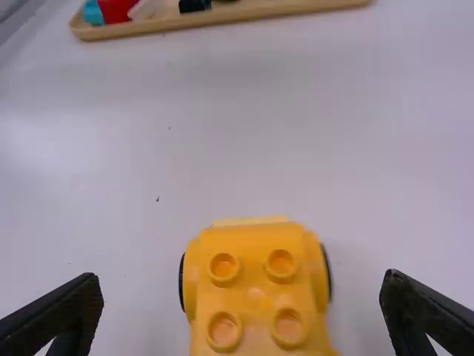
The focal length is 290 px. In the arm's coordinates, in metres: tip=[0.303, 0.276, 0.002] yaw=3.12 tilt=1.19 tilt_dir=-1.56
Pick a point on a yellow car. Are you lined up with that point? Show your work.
Yellow car: at (255, 301)
Going straight down, the gripper lands at: (240, 288)
Offset right in the picture ≈ 0.005 m
Offset up in the picture ≈ -0.009 m
Picture right, in the arm's axes = (cos(yaw), sin(yaw)) = (cos(3.12), sin(3.12)) = (-1.000, 0.022)
Picture up, in the arm's axes = (-sin(yaw), cos(yaw)) = (-0.022, -1.000)
Move = offset right * picture right + offset up * picture up = 0.005 * (-1.000, 0.022) + (-0.009) * (-0.022, -1.000) = (-0.005, 0.009) m
Target = tip + move = (0.303, 0.276) + (-0.005, 0.009) = (0.298, 0.285) m
Length of the move = sqrt((-0.005)^2 + 0.009^2) = 0.010 m
Lined up (within 0.02 m)? 0.010 < 0.02, so yes
